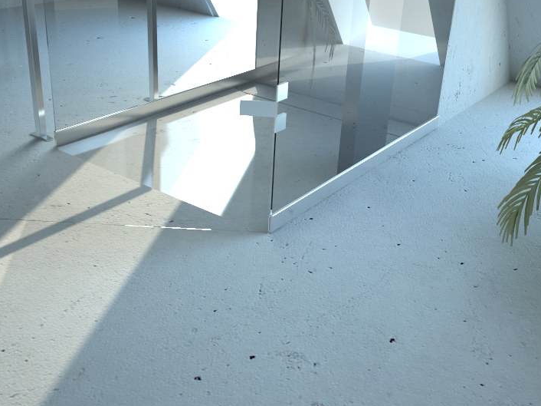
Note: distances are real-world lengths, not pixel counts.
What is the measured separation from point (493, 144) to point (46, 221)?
180 cm

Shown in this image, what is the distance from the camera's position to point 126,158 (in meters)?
1.97

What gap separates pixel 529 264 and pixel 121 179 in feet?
4.00

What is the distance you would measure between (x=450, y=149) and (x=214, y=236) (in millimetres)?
1191

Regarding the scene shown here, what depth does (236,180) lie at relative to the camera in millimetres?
1995

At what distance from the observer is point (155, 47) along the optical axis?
182cm

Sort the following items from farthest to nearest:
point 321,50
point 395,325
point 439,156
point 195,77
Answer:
point 439,156 > point 321,50 > point 195,77 > point 395,325

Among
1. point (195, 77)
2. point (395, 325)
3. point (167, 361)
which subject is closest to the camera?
point (167, 361)

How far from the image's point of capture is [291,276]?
187 centimetres

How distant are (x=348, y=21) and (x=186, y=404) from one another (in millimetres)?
1236

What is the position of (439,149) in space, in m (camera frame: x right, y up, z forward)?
(0.69, 0.22, 2.75)

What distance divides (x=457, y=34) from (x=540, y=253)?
1.19 metres

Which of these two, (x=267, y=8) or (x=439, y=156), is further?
(x=439, y=156)

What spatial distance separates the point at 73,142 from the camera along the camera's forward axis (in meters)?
1.95

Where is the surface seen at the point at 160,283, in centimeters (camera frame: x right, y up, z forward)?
(-29, -21, 181)

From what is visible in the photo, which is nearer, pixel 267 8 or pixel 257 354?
pixel 257 354

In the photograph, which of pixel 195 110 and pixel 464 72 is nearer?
pixel 195 110

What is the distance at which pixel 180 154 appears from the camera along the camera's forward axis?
1.96 meters

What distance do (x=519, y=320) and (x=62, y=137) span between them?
1.34 metres

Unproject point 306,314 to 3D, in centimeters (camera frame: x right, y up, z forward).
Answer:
(9, -28, 172)

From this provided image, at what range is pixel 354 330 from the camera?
167 centimetres

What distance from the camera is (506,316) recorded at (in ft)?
5.72

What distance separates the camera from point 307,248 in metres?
2.00
